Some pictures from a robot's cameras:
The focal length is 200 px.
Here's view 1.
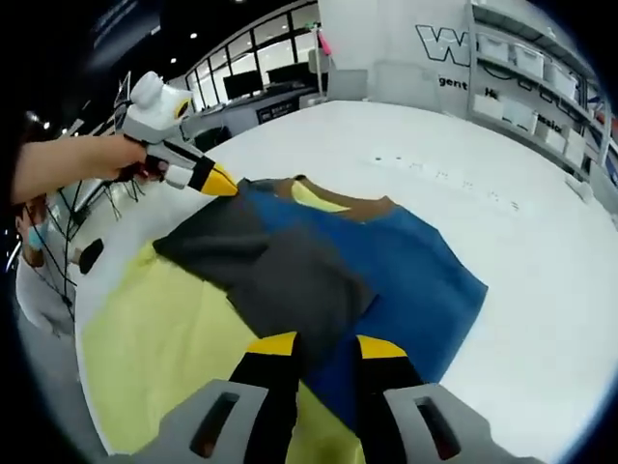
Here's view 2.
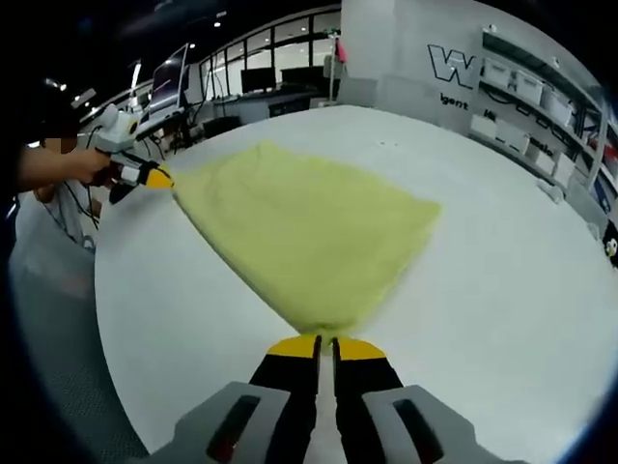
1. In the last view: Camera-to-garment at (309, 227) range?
~21 centimetres
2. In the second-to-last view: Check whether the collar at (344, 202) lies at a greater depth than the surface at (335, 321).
Yes
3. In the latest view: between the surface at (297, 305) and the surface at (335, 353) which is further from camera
The surface at (297, 305)
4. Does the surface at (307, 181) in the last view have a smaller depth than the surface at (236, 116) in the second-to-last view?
Yes
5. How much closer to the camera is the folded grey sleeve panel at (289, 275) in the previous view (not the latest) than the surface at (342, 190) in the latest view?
10 centimetres
